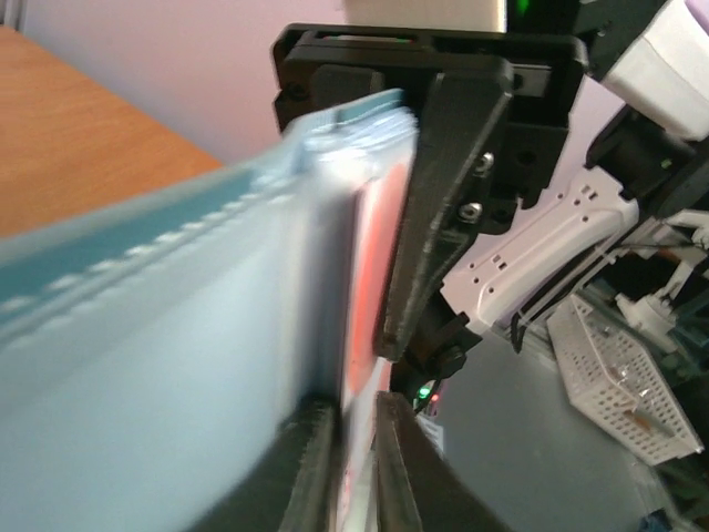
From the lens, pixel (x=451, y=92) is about 11.7 cm away.
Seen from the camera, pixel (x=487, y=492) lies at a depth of 50.6 cm.
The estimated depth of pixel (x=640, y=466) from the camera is 73.4 cm.
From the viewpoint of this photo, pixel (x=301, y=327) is 7.6 cm away.
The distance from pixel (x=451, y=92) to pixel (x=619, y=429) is 80.5 cm.
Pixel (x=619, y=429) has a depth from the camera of 72.0 cm.
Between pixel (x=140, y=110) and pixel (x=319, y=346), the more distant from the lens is pixel (x=140, y=110).
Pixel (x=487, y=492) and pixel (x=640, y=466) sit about 41.2 cm from each other.
